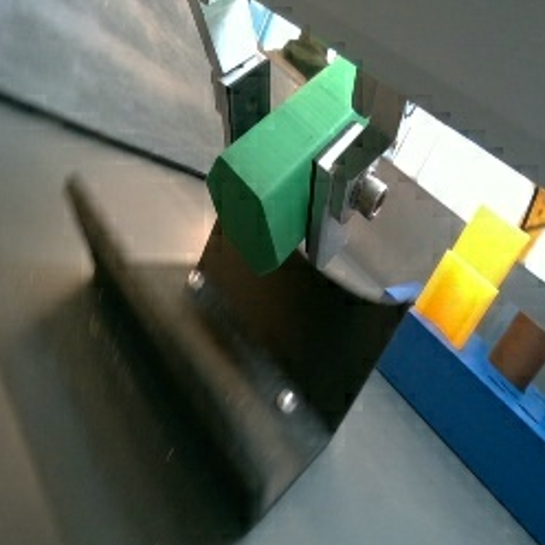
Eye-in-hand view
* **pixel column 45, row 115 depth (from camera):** 10.5 inches
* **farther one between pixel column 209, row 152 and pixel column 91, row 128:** pixel column 209, row 152
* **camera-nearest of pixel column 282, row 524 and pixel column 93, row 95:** pixel column 282, row 524
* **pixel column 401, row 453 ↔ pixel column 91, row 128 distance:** 12.3 inches
